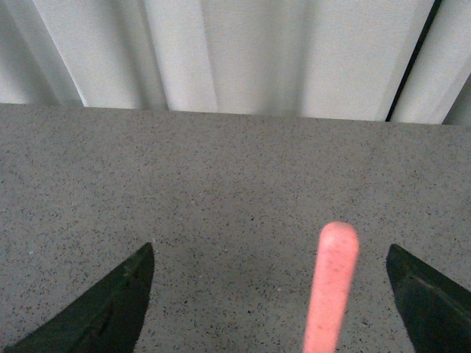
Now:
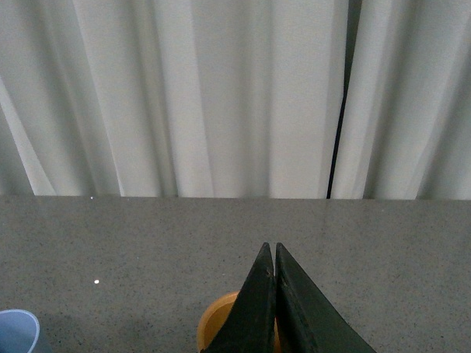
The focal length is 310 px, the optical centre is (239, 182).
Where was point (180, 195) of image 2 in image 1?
[170, 109]
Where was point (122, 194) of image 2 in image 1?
[85, 105]
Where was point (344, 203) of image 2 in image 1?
[415, 127]
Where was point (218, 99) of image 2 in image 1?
out of view
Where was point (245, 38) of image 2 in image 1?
out of view
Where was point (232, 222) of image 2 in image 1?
[243, 158]
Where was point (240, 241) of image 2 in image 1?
[255, 191]
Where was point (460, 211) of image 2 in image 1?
out of view
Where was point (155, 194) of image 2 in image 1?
[132, 108]
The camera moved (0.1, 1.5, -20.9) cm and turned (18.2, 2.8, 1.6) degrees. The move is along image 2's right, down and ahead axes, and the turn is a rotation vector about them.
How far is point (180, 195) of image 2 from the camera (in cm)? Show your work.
Same point in image 1: (170, 109)
Lens distortion: small
Corrected for the turn = (170, 109) rotated by (-18.2, -2.8, -1.6) degrees = (155, 211)
Disparity in x = 155 − 180 = -25 px
Pixels from centre = 155 − 239 = -84 px
Depth = (focal length × move right − pixels from centre × move ahead) / disparity = (310 × 0.1 − (-84) × (-20.9)) / (-25) = (31 − 1755.6) / (-25) = -1724.6 / (-25) = 69.0 cm
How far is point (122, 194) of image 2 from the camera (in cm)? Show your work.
Same point in image 1: (85, 105)
Lens distortion: small
Corrected for the turn = (85, 105) rotated by (-18.2, -2.8, -1.6) degrees = (69, 209)
Disparity in x = 69 − 122 = -53 px
Pixels from centre = 69 − 239 = -170 px
Depth = (focal length × move right − pixels from centre × move ahead) / disparity = (310 × 0.1 − (-170) × (-20.9)) / (-53) = (31 − 3553) / (-53) = -3522 / (-53) = 66.5 cm
